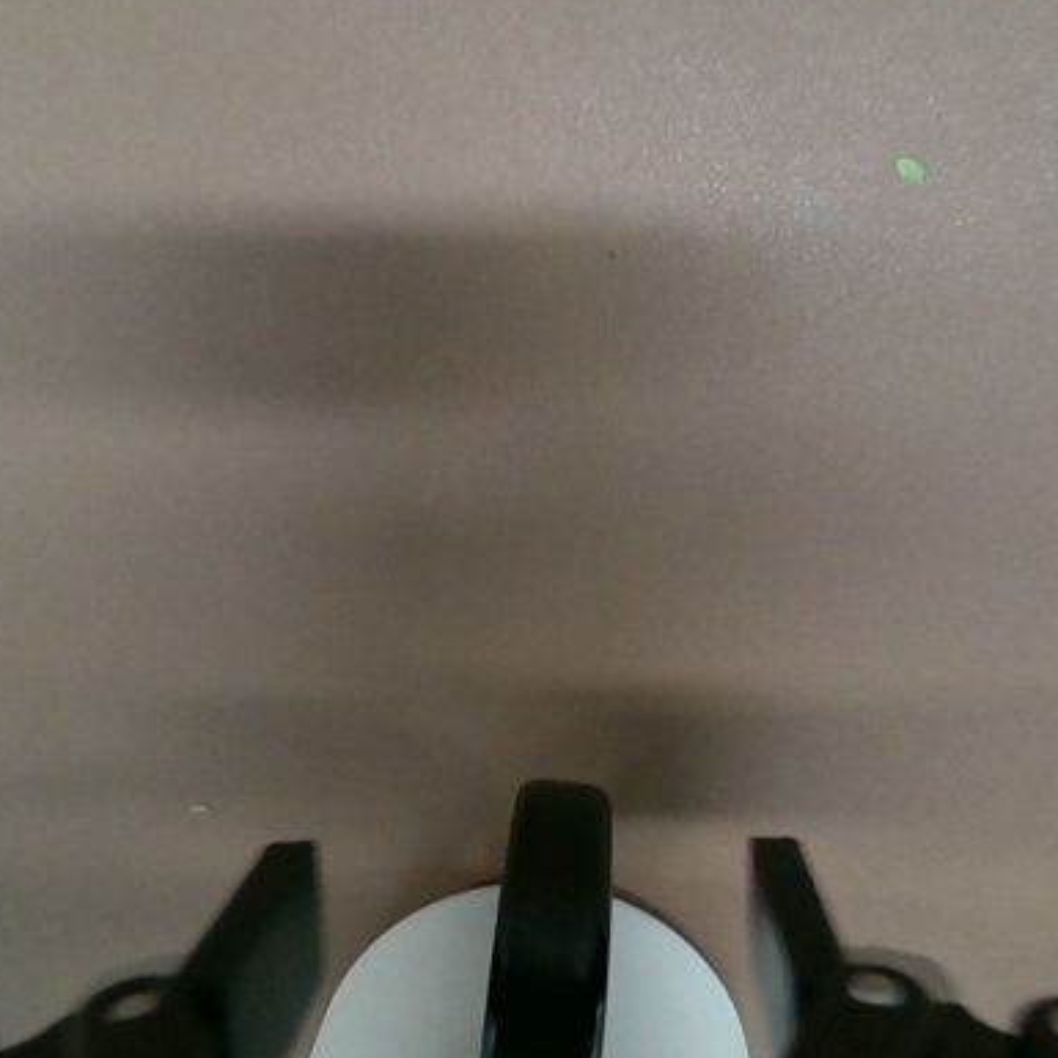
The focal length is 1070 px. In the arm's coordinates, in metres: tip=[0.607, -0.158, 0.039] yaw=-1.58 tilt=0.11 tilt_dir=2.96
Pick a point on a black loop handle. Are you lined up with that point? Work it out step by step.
Black loop handle: at (550, 957)
Where the gripper would land: (533, 883)
Offset right in the picture ≈ 0.003 m
Offset up in the picture ≈ -0.004 m
Picture right, in the arm's axes = (cos(yaw), sin(yaw)) = (cos(-1.58), sin(-1.58)) = (-0.009, -1.000)
Picture up, in the arm's axes = (-sin(yaw), cos(yaw)) = (1.000, -0.009)
Move = offset right × picture right + offset up × picture up = 0.003 × (-0.009, -1.000) + (-0.004) × (1.000, -0.009) = (-0.004, -0.003) m
Goal = tip + move = (0.607, -0.158) + (-0.004, -0.003) = (0.603, -0.161) m
Distance to move = √((-0.004)² + (-0.003)²) = 0.005 m
Lined up (within 0.02 m)? 0.005 < 0.02, so yes
